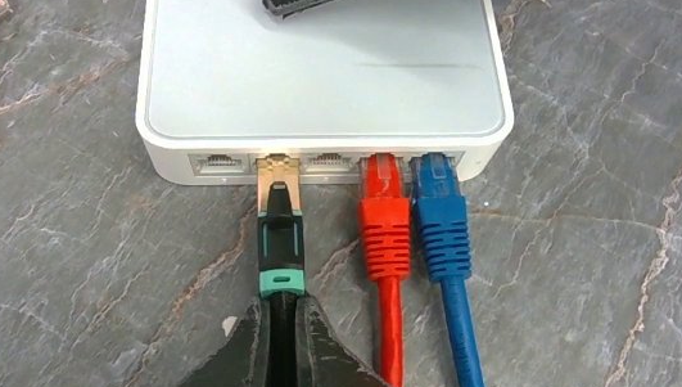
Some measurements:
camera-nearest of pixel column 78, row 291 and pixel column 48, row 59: Pixel column 78, row 291
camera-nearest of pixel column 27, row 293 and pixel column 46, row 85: Pixel column 27, row 293
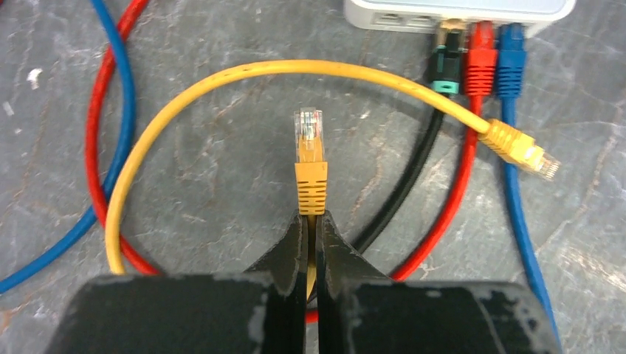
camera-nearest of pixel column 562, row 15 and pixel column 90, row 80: Pixel column 562, row 15
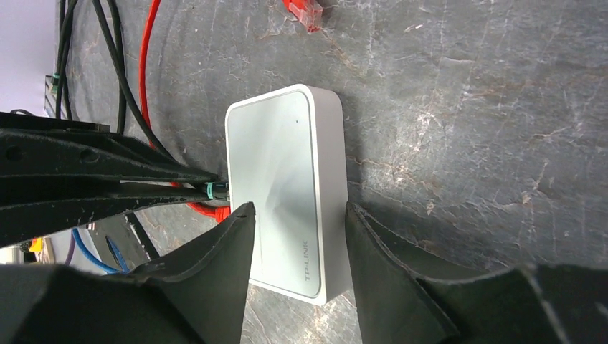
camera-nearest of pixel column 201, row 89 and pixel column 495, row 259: Pixel column 495, row 259
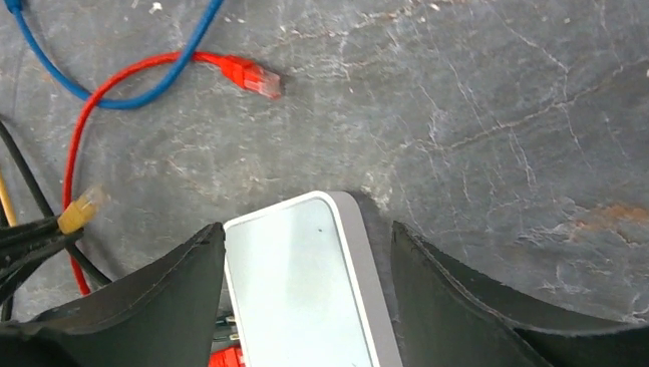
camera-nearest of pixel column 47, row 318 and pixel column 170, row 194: Pixel column 47, row 318
